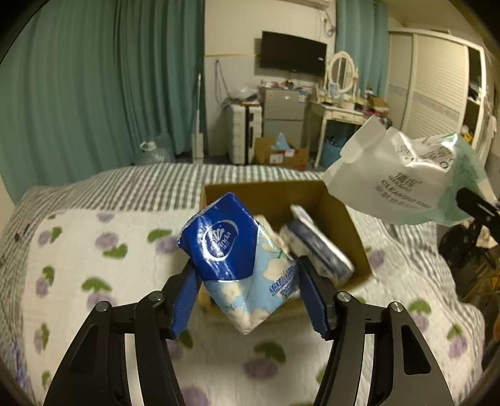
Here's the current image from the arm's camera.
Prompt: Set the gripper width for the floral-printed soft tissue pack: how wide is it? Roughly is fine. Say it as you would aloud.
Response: Four centimetres

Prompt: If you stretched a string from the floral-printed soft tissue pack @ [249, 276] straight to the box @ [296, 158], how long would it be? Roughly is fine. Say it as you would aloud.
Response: One hundred fifty-four centimetres

